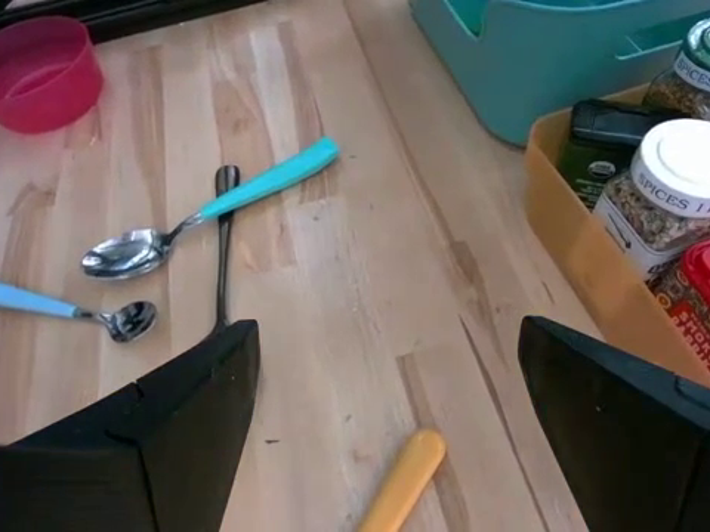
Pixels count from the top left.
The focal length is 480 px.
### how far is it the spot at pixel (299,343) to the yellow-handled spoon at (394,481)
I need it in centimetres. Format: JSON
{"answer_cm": 9.5}

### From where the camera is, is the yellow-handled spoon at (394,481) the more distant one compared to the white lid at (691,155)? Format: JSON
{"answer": true}

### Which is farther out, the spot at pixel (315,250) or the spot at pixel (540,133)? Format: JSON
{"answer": "spot at pixel (315,250)"}

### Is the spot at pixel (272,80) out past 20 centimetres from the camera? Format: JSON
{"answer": true}

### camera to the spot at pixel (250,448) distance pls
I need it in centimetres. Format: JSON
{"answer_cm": 26.1}

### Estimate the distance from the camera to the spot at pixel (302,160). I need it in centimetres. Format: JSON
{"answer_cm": 35.2}

